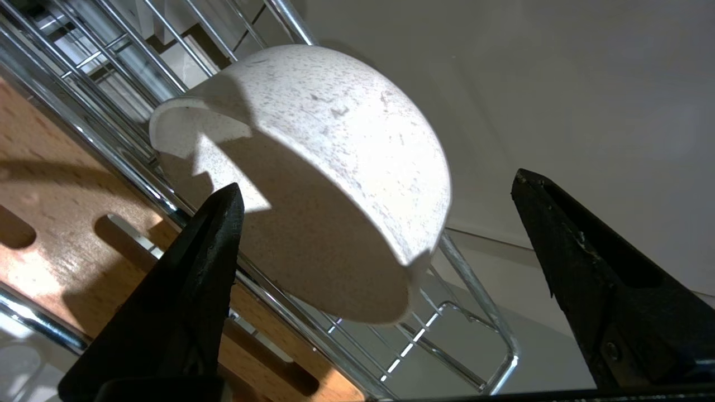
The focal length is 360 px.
**Question:** what is distance of the spot at pixel <507, 171> to the camera
[1] 272 mm [2] 1189 mm [3] 130 mm [4] 569 mm
**Answer:** 1

